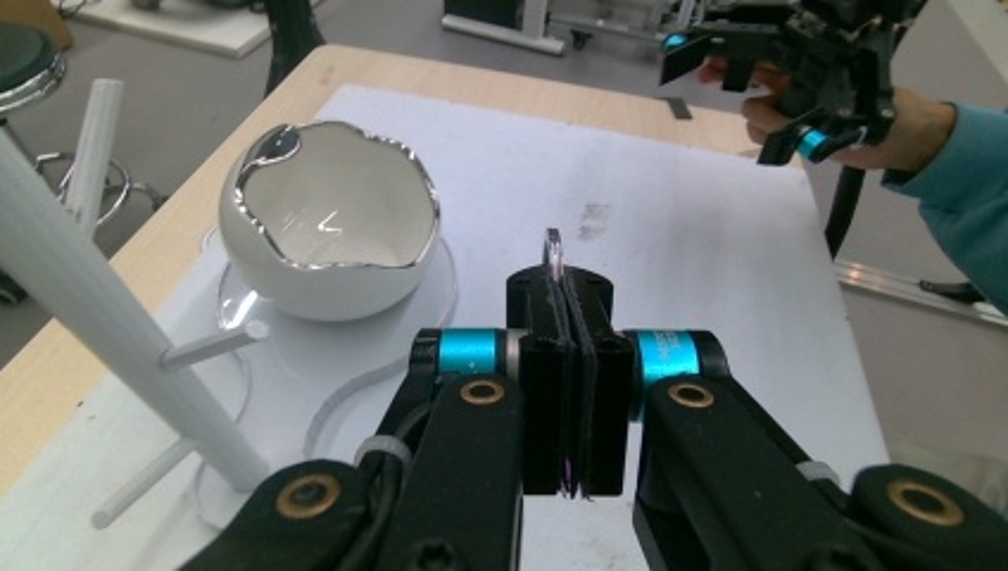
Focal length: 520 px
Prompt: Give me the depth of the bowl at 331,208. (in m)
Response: 0.369 metres

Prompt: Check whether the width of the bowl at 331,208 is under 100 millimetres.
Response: no

